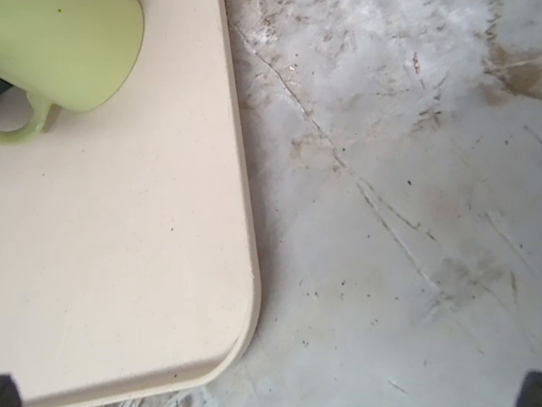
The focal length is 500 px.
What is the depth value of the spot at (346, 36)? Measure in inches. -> 9.1 in
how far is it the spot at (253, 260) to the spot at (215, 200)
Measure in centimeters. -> 4.1 cm
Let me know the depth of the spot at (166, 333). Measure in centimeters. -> 25.5 cm
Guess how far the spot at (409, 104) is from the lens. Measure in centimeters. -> 21.2 cm
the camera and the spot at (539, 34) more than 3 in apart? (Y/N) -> Y
